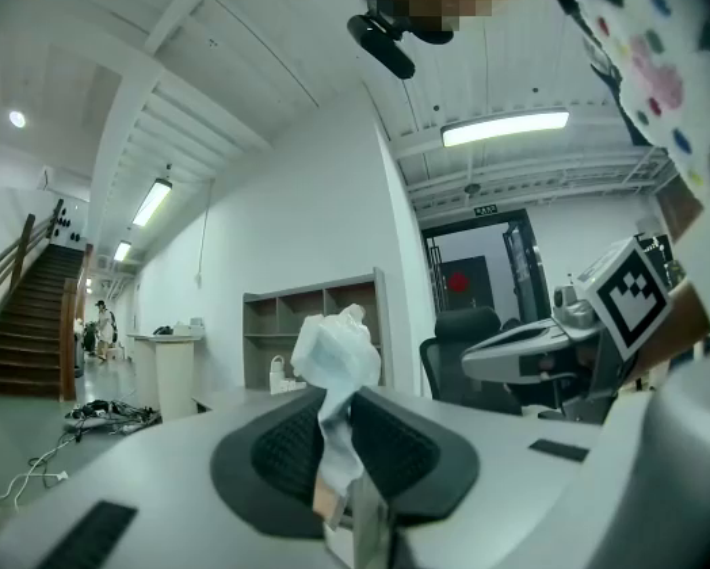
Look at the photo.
[request] From where this photo was taken, how far away is the point at <441, 187>? I need it in m.
[reply] approximately 2.45m
[request] What is the Euclidean distance between the point at <441, 187> and the point at <291, 164>? I need it in m.
[reply] approximately 1.97m
[request] Find which of the point at <262, 132> and the point at <423, 148> lies farther from the camera.
[reply] the point at <423, 148>
[request] What is the depth value of the point at <285, 188>? I need it in m.
[reply] approximately 1.35m
[request] What depth would a depth sensor at the camera report for the point at <297, 138>? I need it in m.
[reply] approximately 1.41m
[request] What's the depth of the point at <291, 164> in this frame? I need it in m.
[reply] approximately 1.37m
